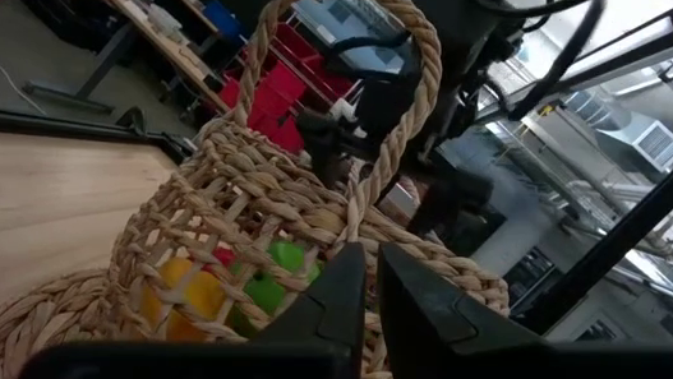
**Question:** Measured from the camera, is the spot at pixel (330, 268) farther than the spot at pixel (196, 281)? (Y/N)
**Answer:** N

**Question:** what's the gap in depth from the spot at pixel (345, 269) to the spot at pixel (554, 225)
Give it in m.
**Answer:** 4.257

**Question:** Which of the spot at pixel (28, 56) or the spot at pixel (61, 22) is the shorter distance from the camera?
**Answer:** spot at pixel (28, 56)

